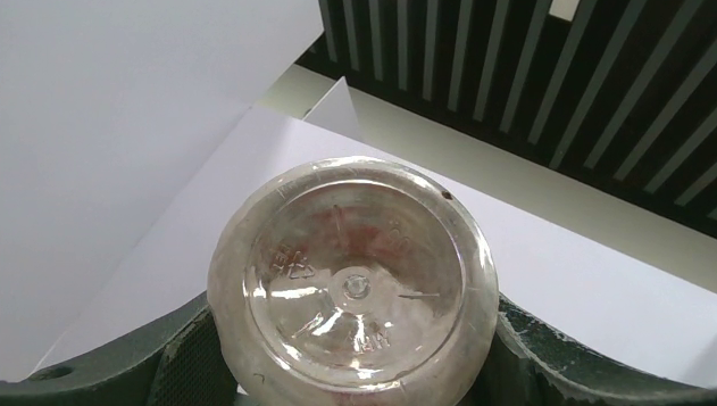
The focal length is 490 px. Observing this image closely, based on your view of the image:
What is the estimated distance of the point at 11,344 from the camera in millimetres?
821

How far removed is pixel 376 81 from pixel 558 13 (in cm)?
118.0

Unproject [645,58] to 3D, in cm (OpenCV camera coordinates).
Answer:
(109.3, -54.8, 178.1)

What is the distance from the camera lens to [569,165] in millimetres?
2496

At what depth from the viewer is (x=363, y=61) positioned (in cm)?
270.0

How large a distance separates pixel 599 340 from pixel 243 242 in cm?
80.9

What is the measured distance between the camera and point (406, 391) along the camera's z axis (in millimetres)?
81

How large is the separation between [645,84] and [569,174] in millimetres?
763

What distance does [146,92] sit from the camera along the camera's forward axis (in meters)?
0.817

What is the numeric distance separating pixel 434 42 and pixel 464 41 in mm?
172

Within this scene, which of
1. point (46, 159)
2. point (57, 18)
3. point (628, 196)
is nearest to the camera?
point (57, 18)

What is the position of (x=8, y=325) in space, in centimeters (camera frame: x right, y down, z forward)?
(-55.6, 19.5, 80.0)

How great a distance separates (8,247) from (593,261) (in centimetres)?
92.6

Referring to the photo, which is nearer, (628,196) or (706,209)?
(706,209)

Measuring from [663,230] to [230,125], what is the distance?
7.412 feet

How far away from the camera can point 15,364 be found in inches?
33.16

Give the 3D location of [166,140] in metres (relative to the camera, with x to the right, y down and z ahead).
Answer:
(-0.349, -0.115, 0.904)

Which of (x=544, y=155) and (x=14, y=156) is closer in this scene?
(x=14, y=156)

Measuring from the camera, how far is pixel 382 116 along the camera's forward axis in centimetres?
287.5

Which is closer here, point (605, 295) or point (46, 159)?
point (46, 159)

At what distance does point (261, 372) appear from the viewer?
80 millimetres

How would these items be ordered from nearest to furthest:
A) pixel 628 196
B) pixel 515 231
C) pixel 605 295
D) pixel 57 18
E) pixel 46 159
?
pixel 57 18 < pixel 46 159 < pixel 605 295 < pixel 515 231 < pixel 628 196

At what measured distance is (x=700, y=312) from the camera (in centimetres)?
76.0
